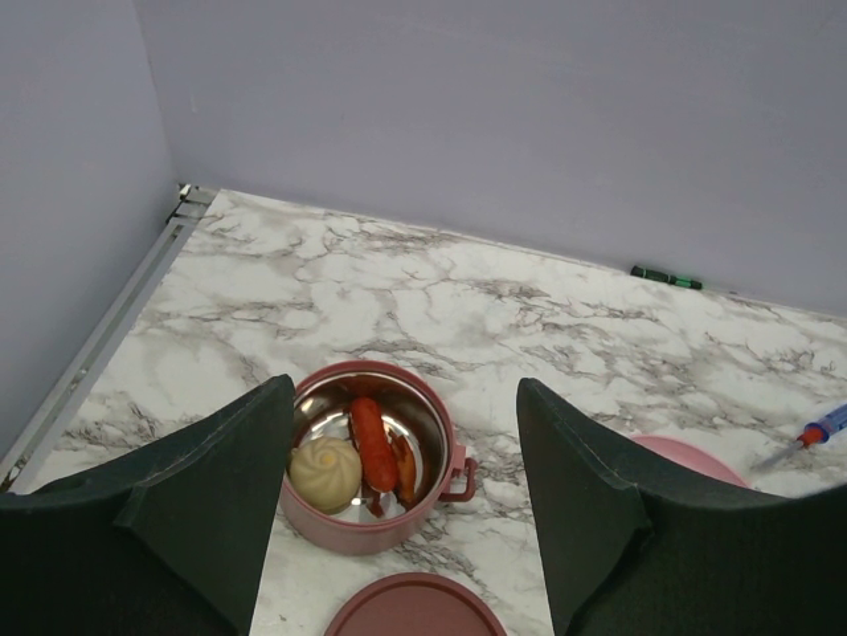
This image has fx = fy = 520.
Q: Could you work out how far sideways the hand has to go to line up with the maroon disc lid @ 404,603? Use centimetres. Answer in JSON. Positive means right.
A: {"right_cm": -1}
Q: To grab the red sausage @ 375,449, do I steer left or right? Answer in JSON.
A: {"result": "left"}
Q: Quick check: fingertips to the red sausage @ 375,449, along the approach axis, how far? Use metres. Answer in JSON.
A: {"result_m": 0.12}
